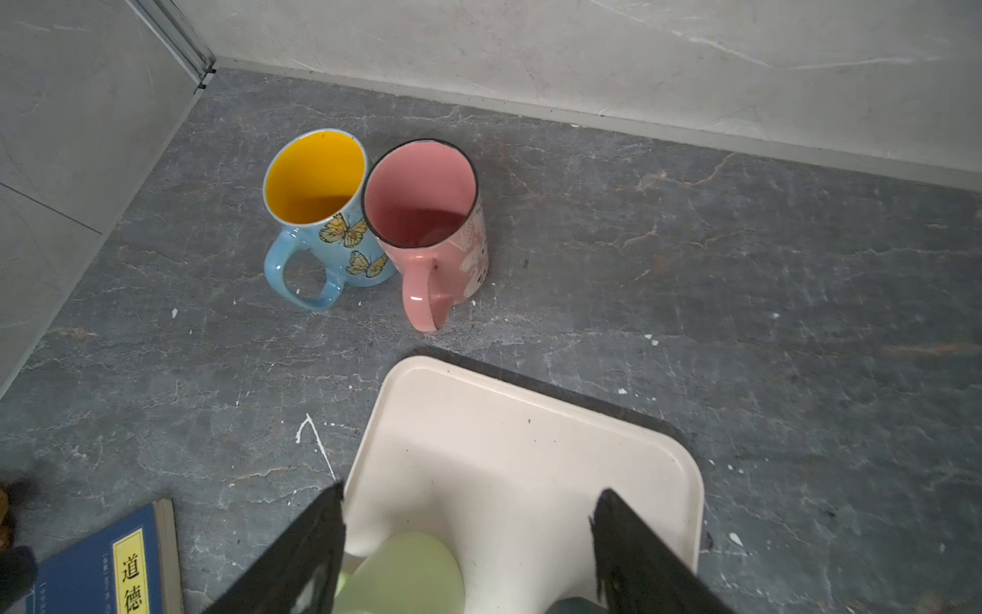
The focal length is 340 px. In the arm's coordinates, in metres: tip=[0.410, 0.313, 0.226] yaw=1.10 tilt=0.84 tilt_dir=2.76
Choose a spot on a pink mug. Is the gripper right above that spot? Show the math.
Pink mug: pixel (421, 203)
Spot straight below the gripper: (500, 470)
Offset right in the picture: about -0.062 m
Offset up in the picture: about 0.202 m
Picture right, in the arm's axes = (cos(yaw), sin(yaw)) = (cos(1.10), sin(1.10)) = (0.454, 0.891)
Picture up, in the arm's axes = (-sin(yaw), cos(yaw)) = (-0.891, 0.454)
Move = offset right * picture right + offset up * picture up = -0.062 * (0.454, 0.891) + 0.202 * (-0.891, 0.454) = (-0.208, 0.036) m
Goal = tip + move = (0.410, 0.313) + (-0.208, 0.036) = (0.202, 0.349) m
Distance to move = sqrt((-0.208)^2 + 0.036^2) = 0.211 m
Lined up (within 0.02 m)? 0.211 >= 0.02, so no
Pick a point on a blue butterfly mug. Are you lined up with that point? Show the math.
Blue butterfly mug: pixel (318, 169)
Spot straight below the gripper: (500, 470)
Offset right in the picture: about -0.150 m
Offset up in the picture: about 0.227 m
Picture right, in the arm's axes = (cos(yaw), sin(yaw)) = (cos(1.10), sin(1.10)) = (0.454, 0.891)
Picture up, in the arm's axes = (-sin(yaw), cos(yaw)) = (-0.891, 0.454)
Move = offset right * picture right + offset up * picture up = -0.150 * (0.454, 0.891) + 0.227 * (-0.891, 0.454) = (-0.270, -0.031) m
Goal = tip + move = (0.410, 0.313) + (-0.270, -0.031) = (0.140, 0.282) m
Distance to move = sqrt((-0.270)^2 + (-0.031)^2) = 0.272 m
Lined up (within 0.02 m)? 0.272 >= 0.02, so no
